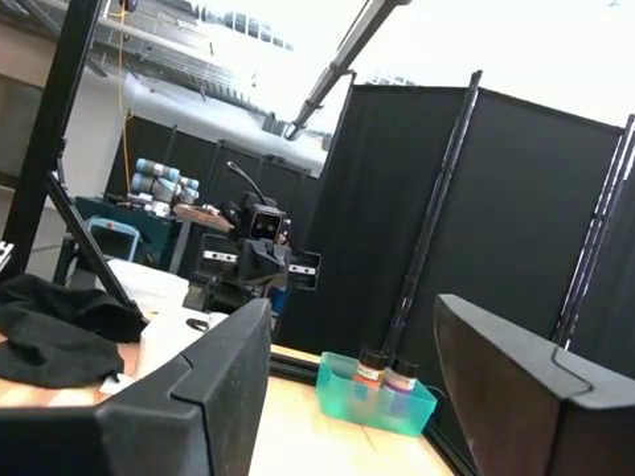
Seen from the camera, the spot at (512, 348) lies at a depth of 0.07 m.
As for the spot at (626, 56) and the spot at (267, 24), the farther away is the spot at (267, 24).
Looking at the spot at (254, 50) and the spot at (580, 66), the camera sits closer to the spot at (580, 66).
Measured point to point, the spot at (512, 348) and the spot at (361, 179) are 1.64 m apart.
